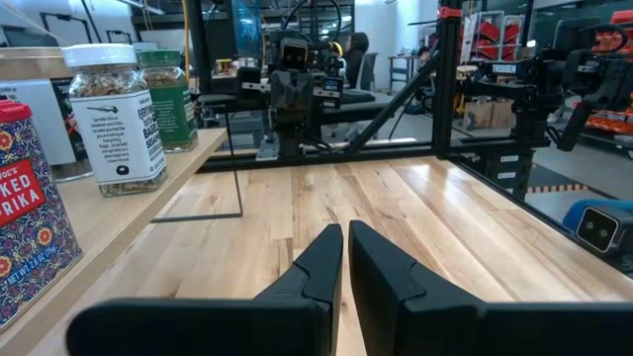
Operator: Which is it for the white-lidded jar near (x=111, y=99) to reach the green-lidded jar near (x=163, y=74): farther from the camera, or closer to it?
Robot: Farther.
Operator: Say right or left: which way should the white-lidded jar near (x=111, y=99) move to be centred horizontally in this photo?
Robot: Right.
